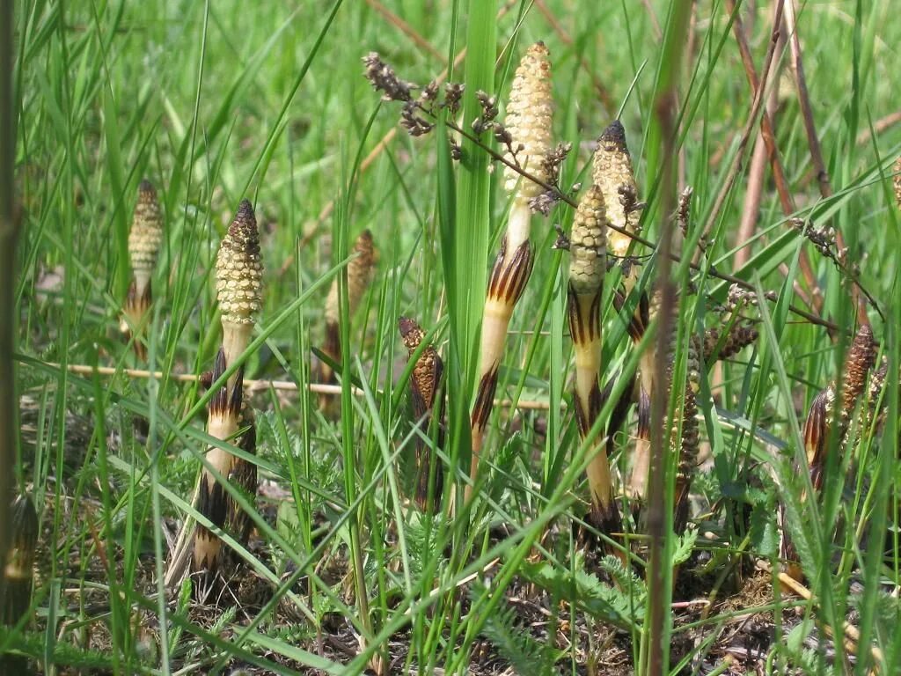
What's the biggest dimension of the fallen straw located at <265, 383> in inches? Just the number. -> 8.7
Say the depth of the fallen straw located at <265, 383>. Report lengths in inches. Just the number. -> 27.7
